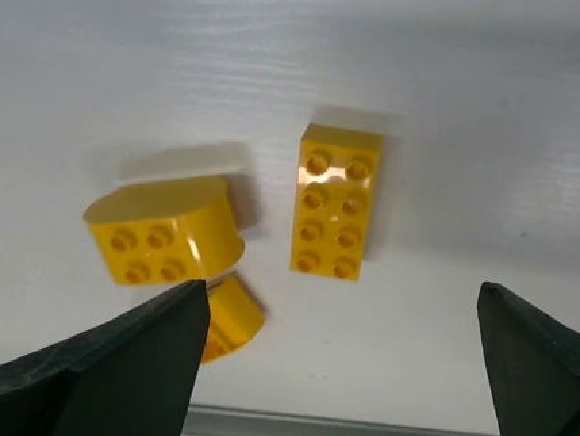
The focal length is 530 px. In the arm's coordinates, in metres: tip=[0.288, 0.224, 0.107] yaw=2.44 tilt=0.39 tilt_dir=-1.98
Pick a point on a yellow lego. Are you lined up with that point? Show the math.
Yellow lego: at (340, 157)
Going straight down, the gripper lands at: (370, 186)
Error right in the picture ≈ -0.013 m
Error up in the picture ≈ 0.012 m
Picture right, in the arm's axes = (cos(yaw), sin(yaw)) = (cos(2.44), sin(2.44)) = (-0.764, 0.645)
Picture up, in the arm's axes = (-sin(yaw), cos(yaw)) = (-0.645, -0.764)
Move = error right · picture right + error up · picture up = -0.013 · (-0.764, 0.645) + 0.012 · (-0.645, -0.764) = (0.002, -0.018) m
New position = tip + move = (0.288, 0.224) + (0.002, -0.018) = (0.290, 0.206) m
Length of the move = √(0.002² + (-0.018)²) = 0.018 m
Lined up (within 0.02 m)? 0.018 < 0.02, so yes
